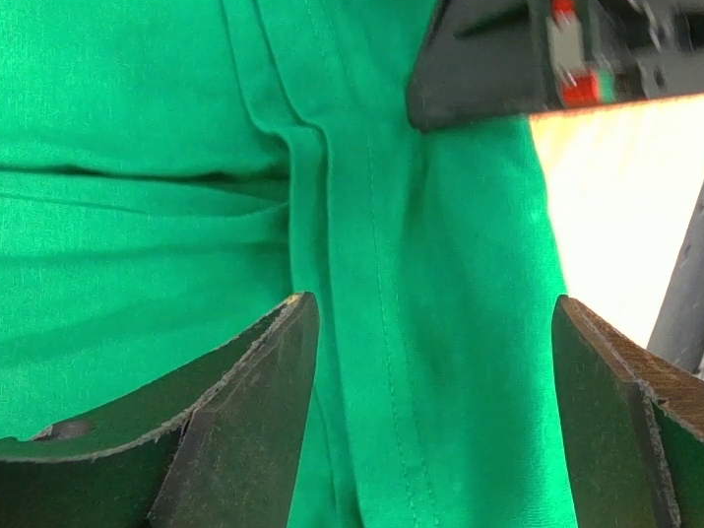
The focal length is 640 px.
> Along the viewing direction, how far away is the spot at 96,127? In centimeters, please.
19.0 cm
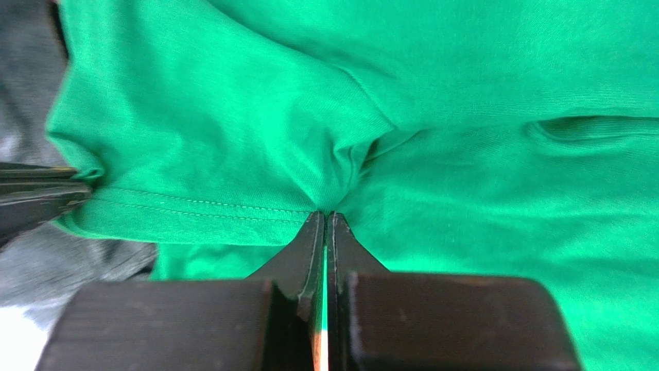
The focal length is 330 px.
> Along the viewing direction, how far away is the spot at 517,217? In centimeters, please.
13.3 cm
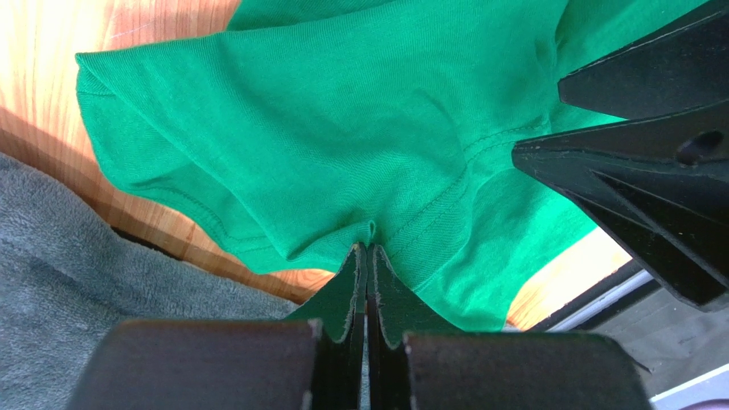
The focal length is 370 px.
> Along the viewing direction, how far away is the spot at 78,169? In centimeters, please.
21.0 cm
